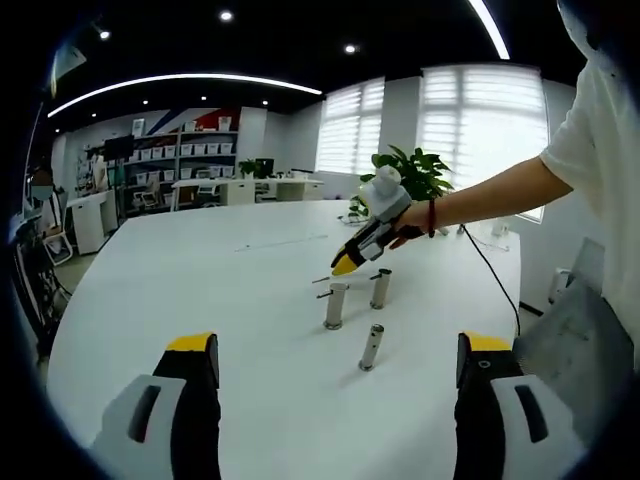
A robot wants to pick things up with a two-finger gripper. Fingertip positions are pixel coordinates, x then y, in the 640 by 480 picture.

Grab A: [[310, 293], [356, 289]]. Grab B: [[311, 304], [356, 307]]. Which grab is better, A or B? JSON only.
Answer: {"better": "B", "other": "misses"}

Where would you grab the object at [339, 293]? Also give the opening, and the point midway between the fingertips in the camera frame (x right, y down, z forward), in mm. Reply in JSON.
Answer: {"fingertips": [[322, 315], [347, 297]], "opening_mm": 58, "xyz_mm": [2, 82, 273]}

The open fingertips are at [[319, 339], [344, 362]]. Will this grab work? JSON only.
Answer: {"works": false, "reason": "misses"}

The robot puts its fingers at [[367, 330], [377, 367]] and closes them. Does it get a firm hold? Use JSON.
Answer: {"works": true}

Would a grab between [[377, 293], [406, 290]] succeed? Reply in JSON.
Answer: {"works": false, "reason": "finger_hits_object"}

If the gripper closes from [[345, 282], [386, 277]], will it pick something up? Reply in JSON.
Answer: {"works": false, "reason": "misses"}

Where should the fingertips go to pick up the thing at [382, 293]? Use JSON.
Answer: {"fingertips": [[369, 280], [391, 297]]}

